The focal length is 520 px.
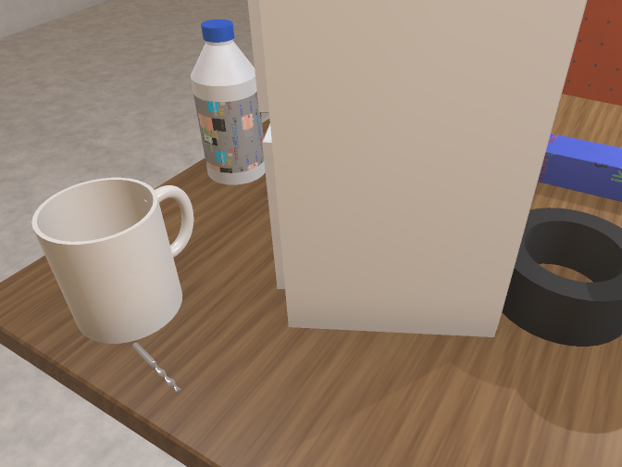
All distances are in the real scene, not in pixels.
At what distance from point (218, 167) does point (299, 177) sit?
0.262m

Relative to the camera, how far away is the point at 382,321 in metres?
0.389

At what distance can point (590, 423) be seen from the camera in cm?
32.5

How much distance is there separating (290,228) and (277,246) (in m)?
0.046

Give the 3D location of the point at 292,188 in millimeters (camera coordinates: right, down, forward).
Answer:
(-12, -28, 325)

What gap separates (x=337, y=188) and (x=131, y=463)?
92.6 centimetres

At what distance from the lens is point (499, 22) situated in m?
0.250

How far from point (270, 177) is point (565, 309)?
0.229 meters

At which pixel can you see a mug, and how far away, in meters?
(119, 267), 0.359 meters

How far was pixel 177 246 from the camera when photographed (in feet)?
1.464

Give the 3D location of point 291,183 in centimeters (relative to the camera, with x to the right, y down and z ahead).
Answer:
(-1.2, -3.1, 32.3)

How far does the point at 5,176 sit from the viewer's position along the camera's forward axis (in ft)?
6.277

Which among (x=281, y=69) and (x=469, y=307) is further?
(x=469, y=307)

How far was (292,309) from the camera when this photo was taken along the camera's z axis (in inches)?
15.40

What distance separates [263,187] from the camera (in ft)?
1.856

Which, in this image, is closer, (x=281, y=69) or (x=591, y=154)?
(x=281, y=69)

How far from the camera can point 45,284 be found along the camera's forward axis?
1.491 feet

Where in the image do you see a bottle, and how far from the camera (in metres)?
(228, 107), 0.518 metres

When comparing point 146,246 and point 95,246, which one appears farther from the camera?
point 146,246
